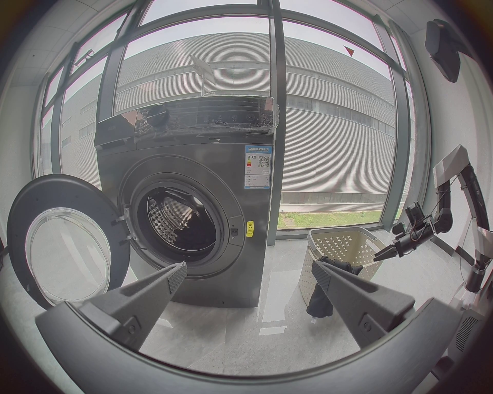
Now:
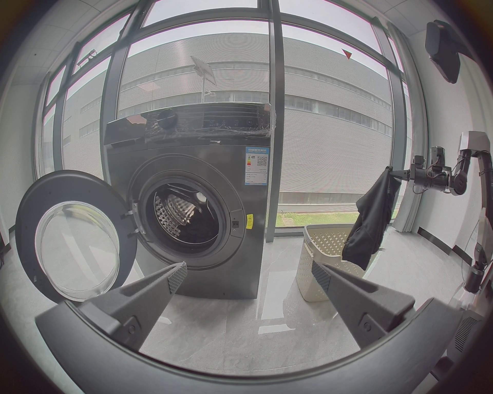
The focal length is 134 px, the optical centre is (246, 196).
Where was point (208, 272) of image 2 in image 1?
[206, 281]
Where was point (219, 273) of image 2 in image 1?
[217, 282]
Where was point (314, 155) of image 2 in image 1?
[317, 155]
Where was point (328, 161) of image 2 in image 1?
[332, 161]
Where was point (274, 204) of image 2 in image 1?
[276, 206]
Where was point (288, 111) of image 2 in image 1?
[289, 110]
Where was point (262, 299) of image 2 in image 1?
[262, 305]
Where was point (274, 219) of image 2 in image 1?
[275, 221]
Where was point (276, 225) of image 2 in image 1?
[278, 226]
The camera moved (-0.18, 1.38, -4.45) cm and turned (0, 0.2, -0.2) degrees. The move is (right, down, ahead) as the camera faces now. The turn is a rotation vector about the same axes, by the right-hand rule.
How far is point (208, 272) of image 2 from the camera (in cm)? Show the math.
Match in image 1: (206, 281)
Lens distortion: too large to triangulate
Depth by eye: about 49.6 cm
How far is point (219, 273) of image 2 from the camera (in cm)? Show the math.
Match in image 1: (217, 282)
Lens distortion: too large to triangulate
Depth by eye: about 49.9 cm
